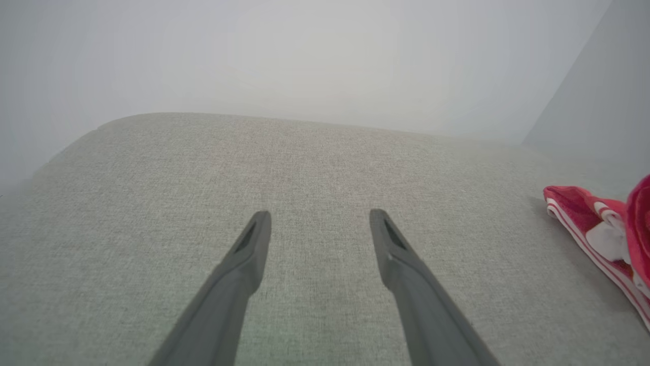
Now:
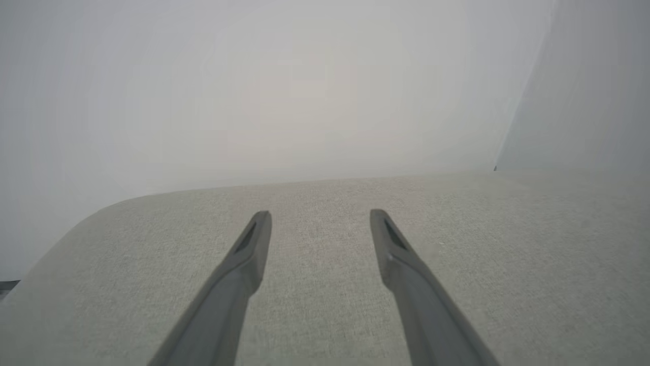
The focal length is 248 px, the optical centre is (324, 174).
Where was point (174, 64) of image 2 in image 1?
out of view
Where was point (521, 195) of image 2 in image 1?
[546, 166]
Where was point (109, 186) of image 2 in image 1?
[127, 104]
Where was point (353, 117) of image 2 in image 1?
[383, 68]
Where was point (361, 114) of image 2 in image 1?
[392, 65]
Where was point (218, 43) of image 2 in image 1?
out of view
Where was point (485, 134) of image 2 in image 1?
[515, 110]
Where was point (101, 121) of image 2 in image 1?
[124, 33]
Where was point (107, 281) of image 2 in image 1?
[125, 175]
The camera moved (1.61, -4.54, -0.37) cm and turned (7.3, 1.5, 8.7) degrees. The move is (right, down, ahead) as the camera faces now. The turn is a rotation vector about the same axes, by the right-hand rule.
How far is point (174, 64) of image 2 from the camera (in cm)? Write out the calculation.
Same point in image 1: out of view, so can't triangulate
Depth by eye ≈ 45.5 cm
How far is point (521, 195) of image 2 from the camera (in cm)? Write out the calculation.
Same point in image 1: (546, 166)
Lens distortion: too large to triangulate
Depth by eye ≈ 35.0 cm
